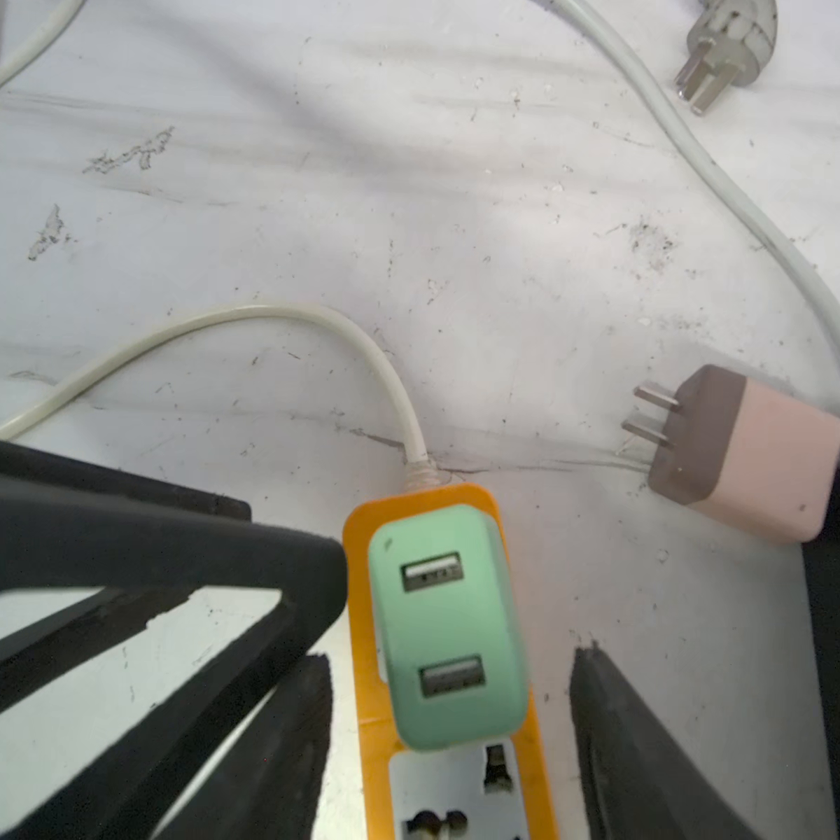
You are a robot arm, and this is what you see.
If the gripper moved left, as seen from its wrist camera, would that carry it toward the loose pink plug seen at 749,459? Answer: no
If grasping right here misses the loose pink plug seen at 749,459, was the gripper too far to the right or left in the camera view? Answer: left
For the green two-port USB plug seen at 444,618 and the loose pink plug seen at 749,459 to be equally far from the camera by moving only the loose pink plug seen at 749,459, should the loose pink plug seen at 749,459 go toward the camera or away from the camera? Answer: toward the camera
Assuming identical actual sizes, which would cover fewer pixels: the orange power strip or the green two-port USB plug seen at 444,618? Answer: the orange power strip
